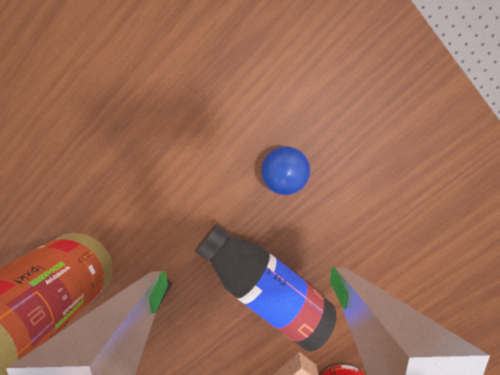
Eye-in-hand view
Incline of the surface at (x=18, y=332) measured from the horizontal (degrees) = 90
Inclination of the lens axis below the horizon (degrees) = 77
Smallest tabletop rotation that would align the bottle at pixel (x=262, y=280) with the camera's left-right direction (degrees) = 40
